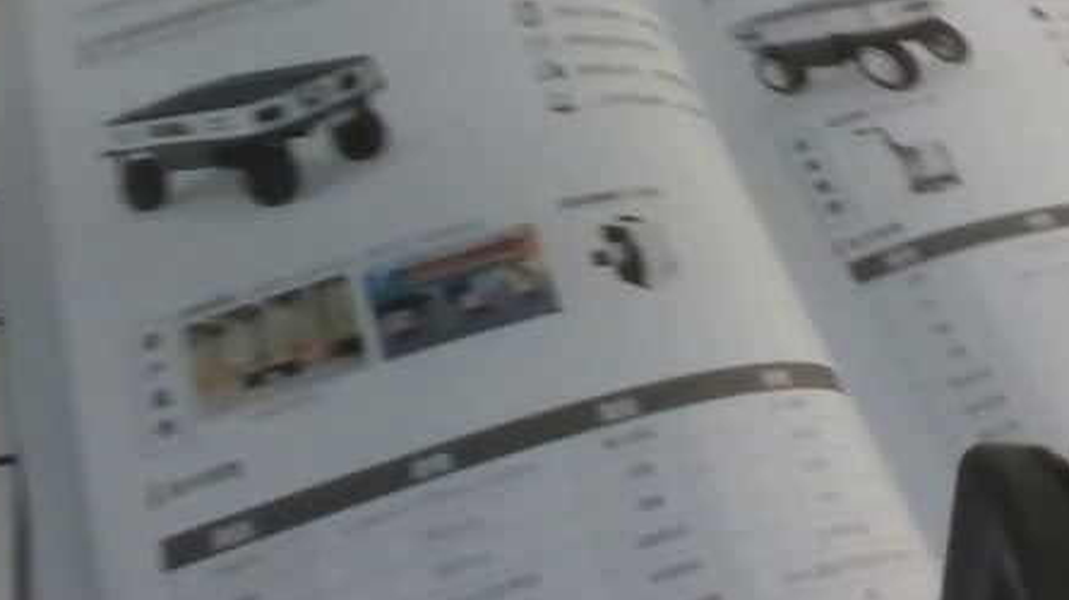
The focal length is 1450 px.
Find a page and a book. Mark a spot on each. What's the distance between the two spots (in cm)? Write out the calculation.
Page: at (469, 430), depth ≈ 32.9 cm
Book: at (522, 291), depth ≈ 35.1 cm
Offset across the image ≈ 3.2 cm
Depth offset = 35.1 - 32.9 = 2.2 cm
Total distance = sqrt(offset across the image^2 + depth offset^2) = sqrt(3.2^2 + 2.2^2) = 3.9 cm
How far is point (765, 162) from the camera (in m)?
0.426
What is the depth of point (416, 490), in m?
0.320
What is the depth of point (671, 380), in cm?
35.1
